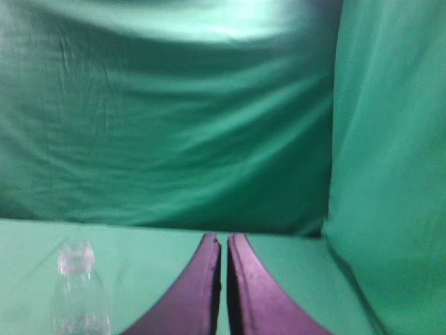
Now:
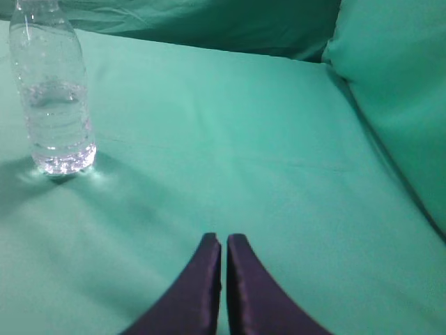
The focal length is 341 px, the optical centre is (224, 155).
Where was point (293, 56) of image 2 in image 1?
[294, 233]
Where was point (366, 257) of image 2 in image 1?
out of view
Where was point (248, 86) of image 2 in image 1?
hidden
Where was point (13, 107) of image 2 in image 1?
[40, 332]
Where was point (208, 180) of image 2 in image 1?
out of view
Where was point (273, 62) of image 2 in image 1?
[276, 246]
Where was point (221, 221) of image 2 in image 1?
out of view
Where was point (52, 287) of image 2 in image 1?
out of view
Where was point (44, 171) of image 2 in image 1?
out of view
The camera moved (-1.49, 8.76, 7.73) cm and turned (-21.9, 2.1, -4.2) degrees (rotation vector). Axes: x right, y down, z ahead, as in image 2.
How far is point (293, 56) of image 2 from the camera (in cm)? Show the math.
In image 1: (294, 233)
Lens distortion: small
Corrected for the turn = (294, 233) rotated by (21.9, -2.1, 4.2) degrees = (279, 105)
Parallax in y = 105 - 56 = 49 px
Pixels from centre = 105 - 155 = -50 px
Depth = (focal length · move down - pixels from centre · move ahead) / parallax = (341 · 8.76 - (-50) · 7.73) / 49 = (2987.16 - (-386.5)) / 49 = 3373.66 / 49 = 68.9 cm
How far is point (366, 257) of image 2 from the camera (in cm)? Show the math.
In image 1: out of view, so can't triangulate
Depth by eye ≈ 27.9 cm
